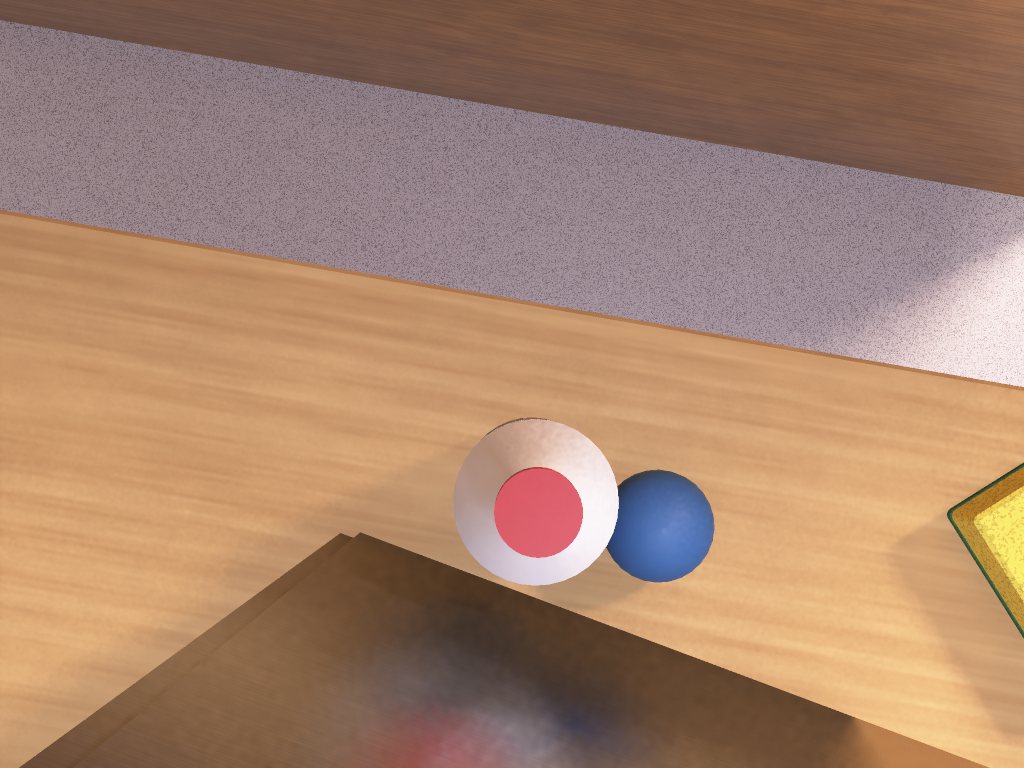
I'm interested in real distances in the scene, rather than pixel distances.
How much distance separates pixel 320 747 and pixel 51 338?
1.279ft

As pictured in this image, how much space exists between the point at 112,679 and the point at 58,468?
0.101 meters

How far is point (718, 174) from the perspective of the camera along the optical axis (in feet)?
4.540

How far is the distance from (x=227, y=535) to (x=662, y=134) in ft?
2.975

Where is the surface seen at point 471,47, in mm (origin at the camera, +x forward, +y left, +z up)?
(1173, 37, 307)

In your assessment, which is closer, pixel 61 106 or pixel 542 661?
pixel 542 661

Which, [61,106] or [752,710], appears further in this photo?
[61,106]

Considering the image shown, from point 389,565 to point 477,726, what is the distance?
0.688ft

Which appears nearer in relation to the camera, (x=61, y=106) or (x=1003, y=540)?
(x=1003, y=540)

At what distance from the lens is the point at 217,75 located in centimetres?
138.5

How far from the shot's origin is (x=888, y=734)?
22.80 inches

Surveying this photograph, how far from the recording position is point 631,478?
567 millimetres

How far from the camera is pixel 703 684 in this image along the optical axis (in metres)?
0.525

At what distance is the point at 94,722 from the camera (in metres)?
0.239

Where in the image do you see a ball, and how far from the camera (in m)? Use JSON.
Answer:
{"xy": [661, 526], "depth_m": 0.546}

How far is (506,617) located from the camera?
509 millimetres

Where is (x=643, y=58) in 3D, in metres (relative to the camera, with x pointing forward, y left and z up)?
(1.114, -0.114, 0.282)

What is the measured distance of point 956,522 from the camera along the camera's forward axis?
1.921ft
